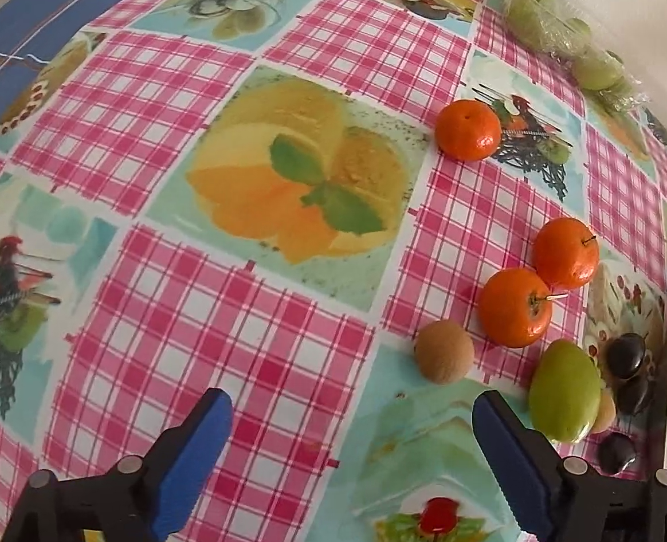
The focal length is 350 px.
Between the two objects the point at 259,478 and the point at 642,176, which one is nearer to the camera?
the point at 259,478

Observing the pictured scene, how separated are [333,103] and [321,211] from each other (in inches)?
2.84

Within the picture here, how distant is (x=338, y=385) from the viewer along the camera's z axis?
0.142m

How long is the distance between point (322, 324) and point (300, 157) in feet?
0.278

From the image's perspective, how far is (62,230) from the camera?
138mm

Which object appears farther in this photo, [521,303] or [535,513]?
[521,303]

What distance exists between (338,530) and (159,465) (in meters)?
0.098

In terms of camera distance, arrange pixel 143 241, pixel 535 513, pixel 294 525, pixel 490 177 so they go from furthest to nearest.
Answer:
pixel 490 177
pixel 143 241
pixel 294 525
pixel 535 513

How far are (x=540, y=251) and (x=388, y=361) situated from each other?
10.2 centimetres

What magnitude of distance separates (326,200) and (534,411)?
144 mm

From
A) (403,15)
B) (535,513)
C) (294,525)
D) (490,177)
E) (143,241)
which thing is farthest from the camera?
(403,15)

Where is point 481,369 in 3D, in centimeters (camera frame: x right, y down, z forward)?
(7.2, 4.7, 15.5)

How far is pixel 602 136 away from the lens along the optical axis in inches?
9.47

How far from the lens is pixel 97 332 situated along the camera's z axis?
12.8cm

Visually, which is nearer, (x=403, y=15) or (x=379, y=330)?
(x=379, y=330)

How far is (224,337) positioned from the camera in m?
0.139

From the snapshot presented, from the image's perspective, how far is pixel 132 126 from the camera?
16.2cm

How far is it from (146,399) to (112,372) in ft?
0.066

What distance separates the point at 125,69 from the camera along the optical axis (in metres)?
0.173

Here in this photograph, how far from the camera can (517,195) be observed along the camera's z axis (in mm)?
192

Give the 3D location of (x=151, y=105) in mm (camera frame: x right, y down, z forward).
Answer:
(-105, -97, 168)

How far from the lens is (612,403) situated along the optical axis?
142 millimetres

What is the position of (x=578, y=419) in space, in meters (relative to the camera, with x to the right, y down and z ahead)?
(0.113, 0.067, 0.123)
